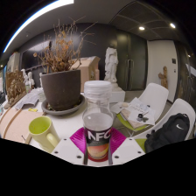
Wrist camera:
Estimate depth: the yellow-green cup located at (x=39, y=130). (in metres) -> 0.166
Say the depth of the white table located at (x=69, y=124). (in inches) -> 11.3
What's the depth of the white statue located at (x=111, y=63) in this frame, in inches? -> 73.6
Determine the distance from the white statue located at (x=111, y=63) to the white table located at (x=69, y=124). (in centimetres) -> 194.0
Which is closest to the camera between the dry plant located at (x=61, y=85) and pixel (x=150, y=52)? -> dry plant located at (x=61, y=85)
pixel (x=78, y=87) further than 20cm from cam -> Yes.
